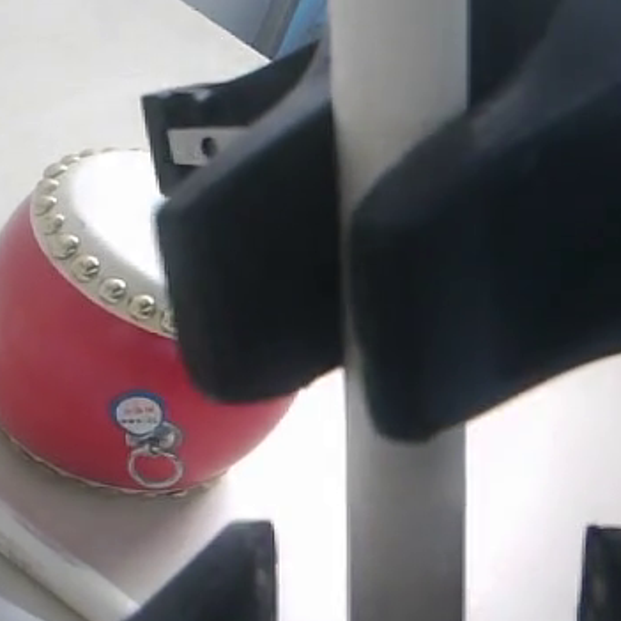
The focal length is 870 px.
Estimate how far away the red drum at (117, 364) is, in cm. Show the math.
Real span ≈ 12.7 cm
Endpoints: (19, 203), (192, 487)
Apparent span = √((192 - 19)² + (487 - 203)²) = 333 px
Depth = focal length · real span / apparent span = 870 · 12.7 / 333 = 33.2 cm
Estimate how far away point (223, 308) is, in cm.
10.0
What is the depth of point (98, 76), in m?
0.635
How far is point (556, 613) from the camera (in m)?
0.458
